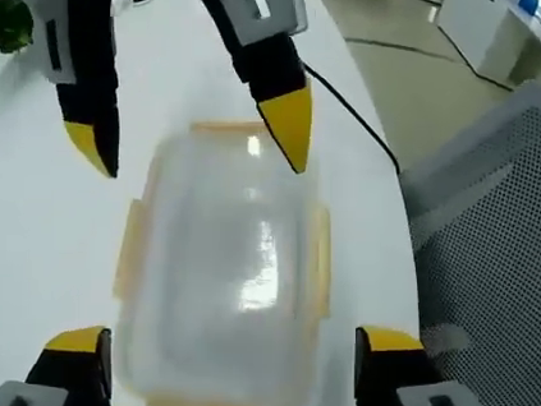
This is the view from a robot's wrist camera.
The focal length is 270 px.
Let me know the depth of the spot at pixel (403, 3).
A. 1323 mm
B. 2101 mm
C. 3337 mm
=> B.
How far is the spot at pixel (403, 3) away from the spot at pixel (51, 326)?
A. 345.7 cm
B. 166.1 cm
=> A.
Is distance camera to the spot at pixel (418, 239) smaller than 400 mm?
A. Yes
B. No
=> A.
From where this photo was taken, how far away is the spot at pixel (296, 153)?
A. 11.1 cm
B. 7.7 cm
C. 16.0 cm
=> A.
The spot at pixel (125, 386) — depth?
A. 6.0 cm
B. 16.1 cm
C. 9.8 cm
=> B.
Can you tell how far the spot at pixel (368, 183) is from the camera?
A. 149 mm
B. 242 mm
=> B.
